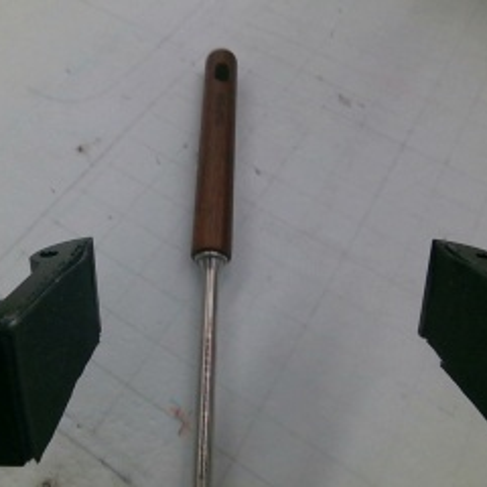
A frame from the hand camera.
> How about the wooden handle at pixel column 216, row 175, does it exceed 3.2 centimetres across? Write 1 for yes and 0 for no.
0
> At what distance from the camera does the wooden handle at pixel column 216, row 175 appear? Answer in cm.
Approx. 20 centimetres.
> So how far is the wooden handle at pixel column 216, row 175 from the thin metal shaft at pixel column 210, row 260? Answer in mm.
Approx. 41 millimetres.
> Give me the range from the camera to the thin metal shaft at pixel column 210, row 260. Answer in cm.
Approx. 18 centimetres.
